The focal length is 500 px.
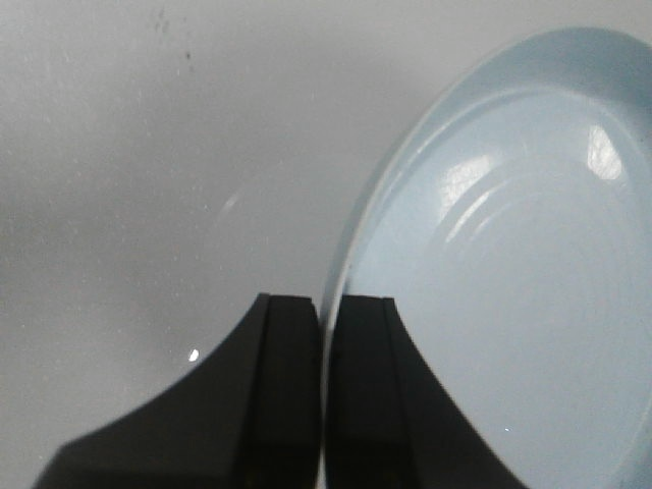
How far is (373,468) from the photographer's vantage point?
7.2cm

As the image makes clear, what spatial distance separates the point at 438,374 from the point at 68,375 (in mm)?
135

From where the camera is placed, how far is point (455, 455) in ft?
0.23

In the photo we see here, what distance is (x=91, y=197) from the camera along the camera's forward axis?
0.19m

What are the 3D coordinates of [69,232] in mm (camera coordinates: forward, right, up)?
(190, -97, -4)

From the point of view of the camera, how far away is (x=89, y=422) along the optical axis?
0.19 metres

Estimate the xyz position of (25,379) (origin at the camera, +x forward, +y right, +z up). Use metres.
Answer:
(0.183, -0.109, -0.057)

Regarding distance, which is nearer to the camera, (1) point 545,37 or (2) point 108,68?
(1) point 545,37

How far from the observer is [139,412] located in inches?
2.86

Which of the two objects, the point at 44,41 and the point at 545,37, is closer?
the point at 545,37

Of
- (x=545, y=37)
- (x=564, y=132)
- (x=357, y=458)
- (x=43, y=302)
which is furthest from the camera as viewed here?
(x=43, y=302)

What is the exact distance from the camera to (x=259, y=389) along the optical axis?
0.08 m

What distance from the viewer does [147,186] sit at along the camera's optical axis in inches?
7.88

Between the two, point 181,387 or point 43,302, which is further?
point 43,302

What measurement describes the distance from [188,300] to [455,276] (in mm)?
110

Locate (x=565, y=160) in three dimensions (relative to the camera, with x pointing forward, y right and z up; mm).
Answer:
(166, 79, 20)

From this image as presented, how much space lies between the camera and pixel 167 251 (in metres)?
0.20

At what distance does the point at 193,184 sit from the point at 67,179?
46 mm

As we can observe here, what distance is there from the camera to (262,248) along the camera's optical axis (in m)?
0.22

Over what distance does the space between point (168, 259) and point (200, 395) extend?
0.13 m

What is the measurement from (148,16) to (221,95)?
0.04 m

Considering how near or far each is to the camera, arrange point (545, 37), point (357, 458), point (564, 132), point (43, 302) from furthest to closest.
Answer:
point (43, 302), point (564, 132), point (545, 37), point (357, 458)

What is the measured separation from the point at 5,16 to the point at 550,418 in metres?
0.24
